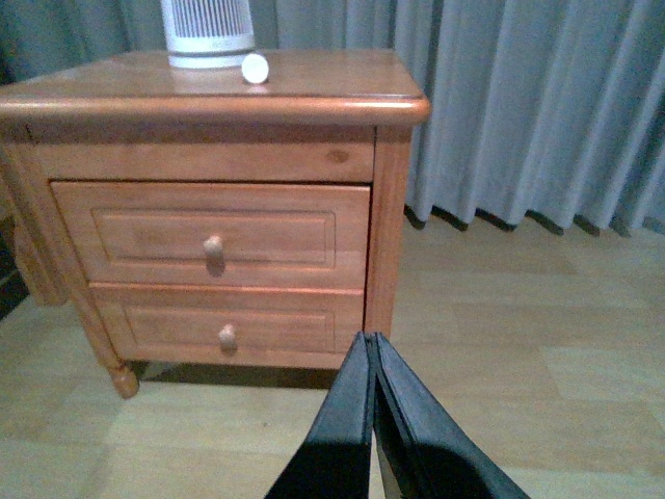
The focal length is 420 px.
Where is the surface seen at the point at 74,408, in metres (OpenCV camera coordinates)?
(-0.438, 0.260, 0.694)

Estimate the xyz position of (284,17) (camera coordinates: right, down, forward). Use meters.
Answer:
(-0.106, -0.517, 0.896)

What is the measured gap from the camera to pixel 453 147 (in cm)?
106.1

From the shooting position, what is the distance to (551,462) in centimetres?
61.9

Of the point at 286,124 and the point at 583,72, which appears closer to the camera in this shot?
the point at 286,124

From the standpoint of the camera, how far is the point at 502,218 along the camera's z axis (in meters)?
1.135

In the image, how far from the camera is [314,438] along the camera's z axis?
0.067 m

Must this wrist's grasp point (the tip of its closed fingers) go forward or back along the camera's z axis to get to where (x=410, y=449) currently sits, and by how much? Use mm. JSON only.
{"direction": "back", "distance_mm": 34}

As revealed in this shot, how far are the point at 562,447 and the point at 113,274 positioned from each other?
0.718m

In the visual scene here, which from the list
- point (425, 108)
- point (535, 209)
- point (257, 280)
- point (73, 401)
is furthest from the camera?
point (535, 209)

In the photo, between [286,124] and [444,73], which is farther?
[444,73]

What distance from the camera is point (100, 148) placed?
1.546 ft

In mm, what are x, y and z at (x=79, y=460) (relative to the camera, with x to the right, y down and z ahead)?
(-385, 313, 623)

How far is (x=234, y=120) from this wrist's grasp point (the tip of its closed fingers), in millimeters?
388

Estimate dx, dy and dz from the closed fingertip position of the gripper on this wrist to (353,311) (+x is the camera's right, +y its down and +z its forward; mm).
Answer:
(21, 55, 468)

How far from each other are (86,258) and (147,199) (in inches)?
5.52

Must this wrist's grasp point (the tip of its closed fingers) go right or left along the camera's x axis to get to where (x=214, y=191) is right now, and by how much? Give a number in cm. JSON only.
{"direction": "left", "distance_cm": 14.7}

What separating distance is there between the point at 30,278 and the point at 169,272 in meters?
0.521

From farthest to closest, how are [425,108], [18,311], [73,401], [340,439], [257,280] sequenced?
[18,311]
[73,401]
[257,280]
[425,108]
[340,439]

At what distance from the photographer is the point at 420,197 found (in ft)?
3.642

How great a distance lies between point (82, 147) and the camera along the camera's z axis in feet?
1.548

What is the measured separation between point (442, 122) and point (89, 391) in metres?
0.928

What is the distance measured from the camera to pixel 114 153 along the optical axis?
0.474 meters

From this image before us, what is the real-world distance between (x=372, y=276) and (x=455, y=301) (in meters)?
0.456

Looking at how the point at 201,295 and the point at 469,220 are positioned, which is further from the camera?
the point at 469,220

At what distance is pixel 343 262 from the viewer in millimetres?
528

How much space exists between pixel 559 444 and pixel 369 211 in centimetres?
48.9
